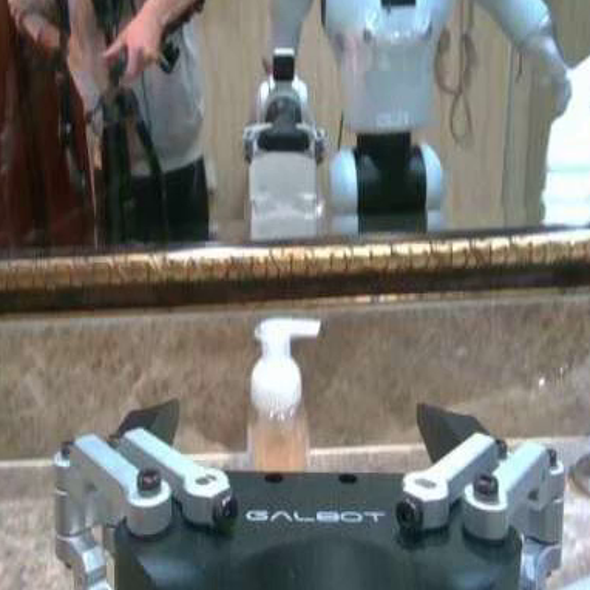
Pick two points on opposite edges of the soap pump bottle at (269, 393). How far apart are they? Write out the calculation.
Real size ≈ 3.3 cm
Edges: (251, 392), (301, 397)
Size in pixels = √((301 - 251)² + (397 - 392)²) = 50 px
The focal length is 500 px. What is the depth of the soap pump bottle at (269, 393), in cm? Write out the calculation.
Distance from the camera = focal length · real size / size in pixels = 500 · 3.3 / 50 = 33.0 cm
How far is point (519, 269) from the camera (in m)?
0.390
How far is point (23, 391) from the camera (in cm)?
42.1
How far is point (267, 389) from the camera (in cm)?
32.4
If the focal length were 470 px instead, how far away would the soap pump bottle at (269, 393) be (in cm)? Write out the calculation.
Distance from the camera = focal length · real size / size in pixels = 470 · 3.3 / 50 = 31.0 cm
